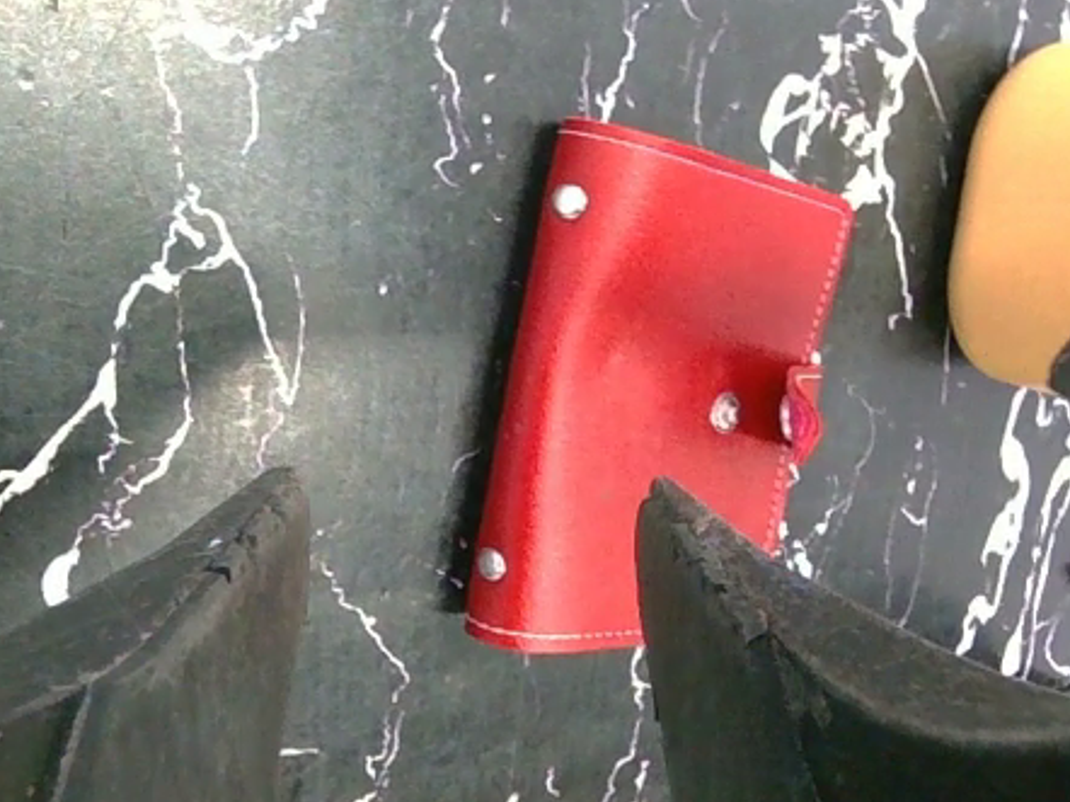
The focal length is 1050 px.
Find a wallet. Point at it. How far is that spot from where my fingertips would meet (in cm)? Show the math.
Where the fingertips would meet: pixel (468, 494), depth ≈ 14.9 cm
Wallet: pixel (664, 381), depth ≈ 21.7 cm
Ahead = object depth − fingertip depth = 21.7 − 14.9 = 6.8 cm
Right of the fingertips ≈ 4.0 cm
Down from the fingertips ≈ -1.5 cm
Straight-line distance = √(ahead² + right² + down²) = √(6.8² + 4.0² + (-1.5)²) = 8.0 cm
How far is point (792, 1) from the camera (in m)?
0.241
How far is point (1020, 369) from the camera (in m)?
0.295
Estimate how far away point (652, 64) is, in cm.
22.0
